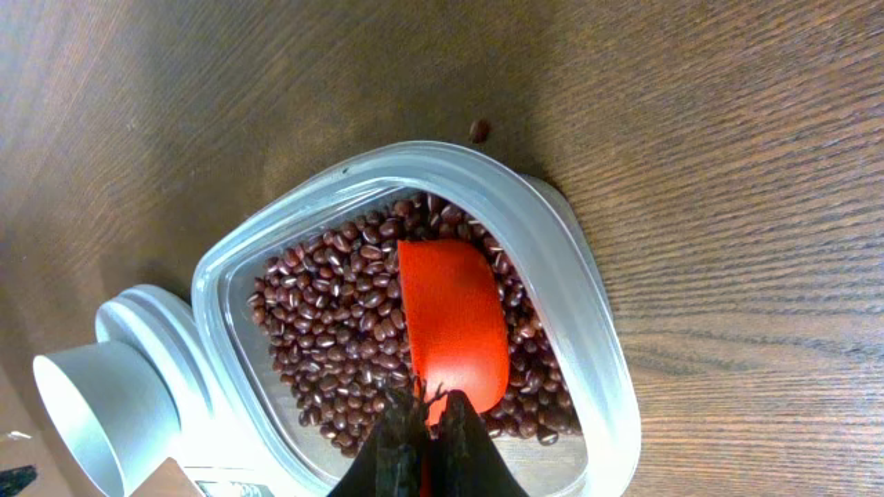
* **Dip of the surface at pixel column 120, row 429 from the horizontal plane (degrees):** 85
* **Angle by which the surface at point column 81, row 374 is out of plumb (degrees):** 13
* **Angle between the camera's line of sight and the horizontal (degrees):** 52
